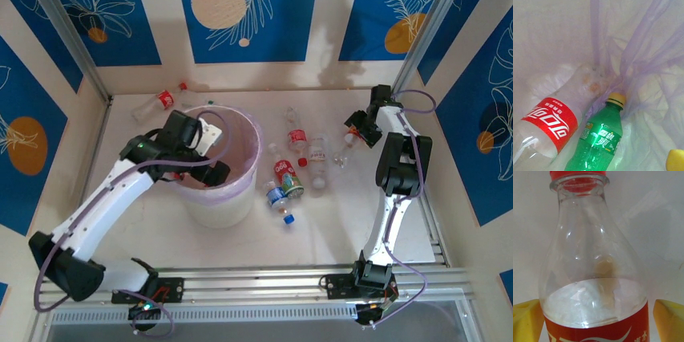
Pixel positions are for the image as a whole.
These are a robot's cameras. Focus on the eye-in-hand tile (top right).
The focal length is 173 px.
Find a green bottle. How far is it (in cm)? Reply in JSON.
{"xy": [596, 152], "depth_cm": 25.8}
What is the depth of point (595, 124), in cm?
27.3
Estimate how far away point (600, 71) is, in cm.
31.4
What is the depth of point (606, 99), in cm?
31.7
